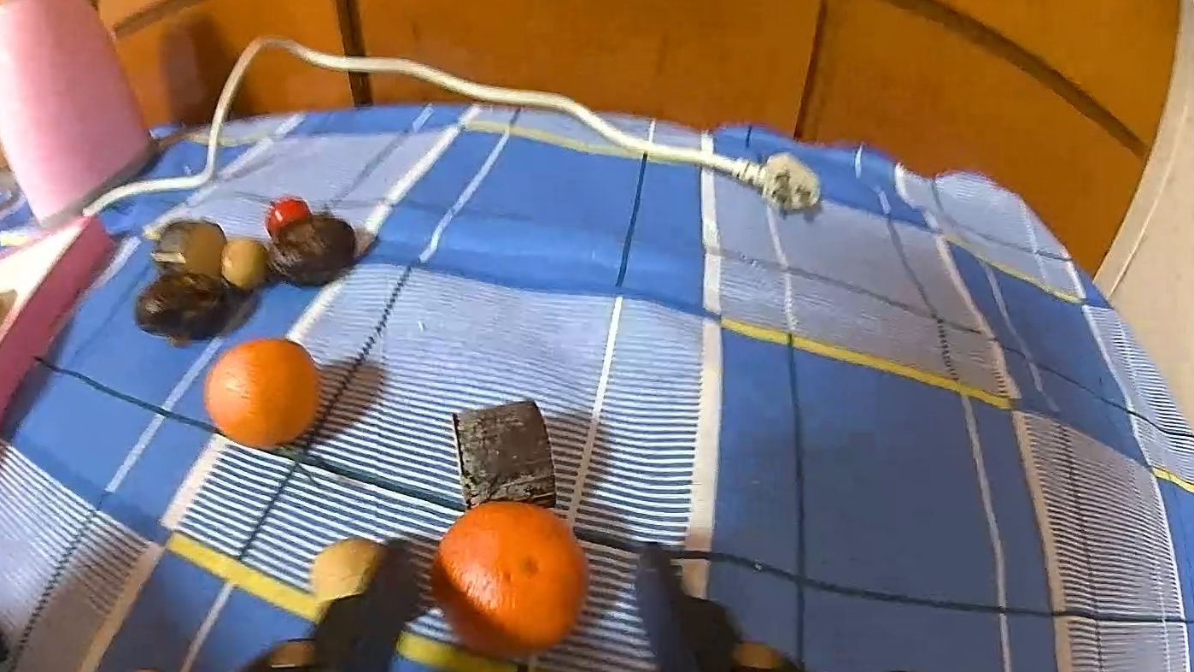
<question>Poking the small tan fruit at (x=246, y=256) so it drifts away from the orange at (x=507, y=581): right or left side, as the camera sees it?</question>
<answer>right</answer>
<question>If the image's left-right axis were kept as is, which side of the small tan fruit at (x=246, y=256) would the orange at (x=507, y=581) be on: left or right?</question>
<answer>right</answer>
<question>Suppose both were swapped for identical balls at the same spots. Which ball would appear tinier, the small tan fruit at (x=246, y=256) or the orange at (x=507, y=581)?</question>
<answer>the small tan fruit</answer>
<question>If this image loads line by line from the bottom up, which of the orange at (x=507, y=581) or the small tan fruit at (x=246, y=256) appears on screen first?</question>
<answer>the orange</answer>
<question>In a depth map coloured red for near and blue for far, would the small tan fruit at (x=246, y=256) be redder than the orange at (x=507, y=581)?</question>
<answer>no</answer>
